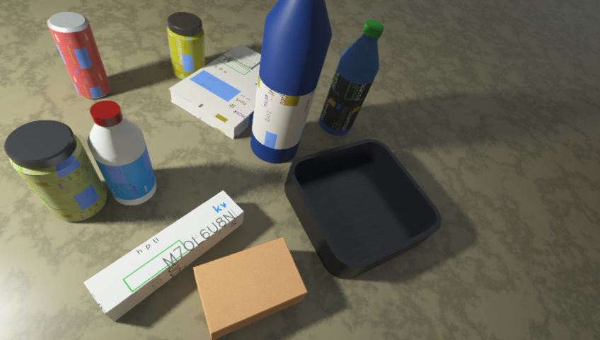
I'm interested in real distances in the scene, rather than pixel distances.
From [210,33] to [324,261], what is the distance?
604mm

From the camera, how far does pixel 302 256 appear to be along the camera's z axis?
0.466 m

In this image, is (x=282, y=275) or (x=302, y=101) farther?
(x=302, y=101)

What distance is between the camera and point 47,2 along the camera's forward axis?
0.700 meters

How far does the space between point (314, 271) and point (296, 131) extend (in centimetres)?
21.8

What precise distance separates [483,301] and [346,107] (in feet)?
1.260

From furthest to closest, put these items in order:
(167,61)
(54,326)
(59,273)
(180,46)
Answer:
(167,61) → (180,46) → (59,273) → (54,326)

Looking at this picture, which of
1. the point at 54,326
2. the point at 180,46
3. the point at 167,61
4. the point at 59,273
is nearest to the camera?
the point at 54,326

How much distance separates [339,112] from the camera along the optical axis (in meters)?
0.587

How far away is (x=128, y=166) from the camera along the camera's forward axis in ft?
1.291

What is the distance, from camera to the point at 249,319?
1.222 ft

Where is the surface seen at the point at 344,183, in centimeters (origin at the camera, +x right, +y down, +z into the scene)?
(7.9, 2.5, 56.0)

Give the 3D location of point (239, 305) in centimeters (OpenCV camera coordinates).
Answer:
(-7.1, 15.8, 36.6)

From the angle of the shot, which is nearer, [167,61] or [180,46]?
[180,46]

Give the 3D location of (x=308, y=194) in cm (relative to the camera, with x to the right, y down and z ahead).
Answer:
(1.4, 4.1, 53.1)

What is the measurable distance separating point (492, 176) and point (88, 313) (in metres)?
0.729

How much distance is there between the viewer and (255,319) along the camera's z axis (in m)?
0.385

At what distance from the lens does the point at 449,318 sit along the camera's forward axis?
455 millimetres

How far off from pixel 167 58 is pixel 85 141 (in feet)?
0.848

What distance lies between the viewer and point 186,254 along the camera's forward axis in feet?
1.300

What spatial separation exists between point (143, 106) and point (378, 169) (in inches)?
17.79

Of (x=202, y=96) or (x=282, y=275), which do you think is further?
(x=202, y=96)

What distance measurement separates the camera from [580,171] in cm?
72.9
